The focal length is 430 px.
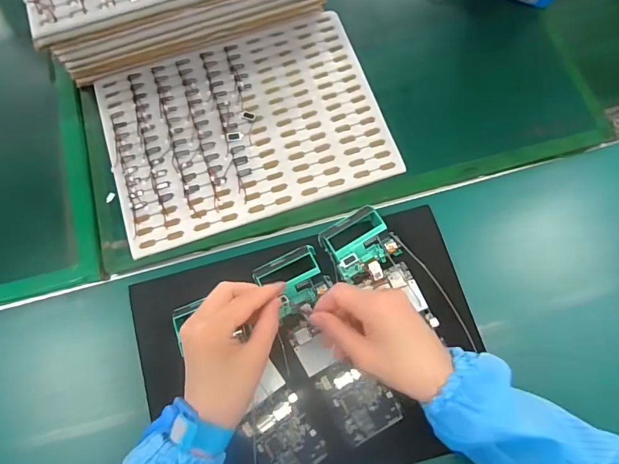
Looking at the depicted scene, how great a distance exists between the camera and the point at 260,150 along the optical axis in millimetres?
503

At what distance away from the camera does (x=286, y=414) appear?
430 millimetres

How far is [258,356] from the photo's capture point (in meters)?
0.36

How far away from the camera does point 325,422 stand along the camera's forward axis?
0.43 metres

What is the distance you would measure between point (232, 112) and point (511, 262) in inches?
18.64

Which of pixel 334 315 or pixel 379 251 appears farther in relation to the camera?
pixel 379 251

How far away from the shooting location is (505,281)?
68.0 cm

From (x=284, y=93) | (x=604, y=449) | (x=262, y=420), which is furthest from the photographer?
(x=284, y=93)

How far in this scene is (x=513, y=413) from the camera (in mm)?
328

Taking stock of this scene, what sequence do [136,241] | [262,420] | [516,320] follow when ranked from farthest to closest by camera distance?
[516,320]
[136,241]
[262,420]

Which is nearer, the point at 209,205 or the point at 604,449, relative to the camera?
the point at 604,449

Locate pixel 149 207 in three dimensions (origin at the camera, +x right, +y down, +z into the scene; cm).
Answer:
(-18.0, -2.8, 48.2)

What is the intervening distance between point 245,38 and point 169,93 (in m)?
0.12

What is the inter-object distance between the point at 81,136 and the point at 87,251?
0.486ft

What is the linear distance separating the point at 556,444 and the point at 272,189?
347mm

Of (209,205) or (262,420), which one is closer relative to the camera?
(262,420)

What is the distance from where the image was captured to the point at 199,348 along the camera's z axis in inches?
13.60

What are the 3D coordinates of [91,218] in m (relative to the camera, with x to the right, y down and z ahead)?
(-0.249, -0.015, 0.490)

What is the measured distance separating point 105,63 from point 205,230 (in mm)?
240

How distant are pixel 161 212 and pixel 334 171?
199 millimetres

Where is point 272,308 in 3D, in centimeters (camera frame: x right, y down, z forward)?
(-3.3, 6.9, 38.4)

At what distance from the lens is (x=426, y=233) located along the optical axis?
482 mm

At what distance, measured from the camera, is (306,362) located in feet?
1.45
